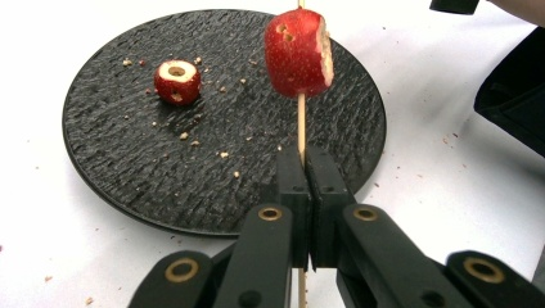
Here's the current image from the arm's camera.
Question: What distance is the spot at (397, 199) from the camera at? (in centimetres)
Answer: It's about 17.9 centimetres away.

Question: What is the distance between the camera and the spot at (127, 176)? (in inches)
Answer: About 5.8 inches.

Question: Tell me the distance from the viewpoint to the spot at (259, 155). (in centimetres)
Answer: That's 17.6 centimetres.

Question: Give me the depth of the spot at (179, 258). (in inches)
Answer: I'd say 2.4 inches.

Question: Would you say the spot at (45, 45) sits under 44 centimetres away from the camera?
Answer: yes

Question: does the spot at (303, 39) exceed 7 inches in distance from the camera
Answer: no

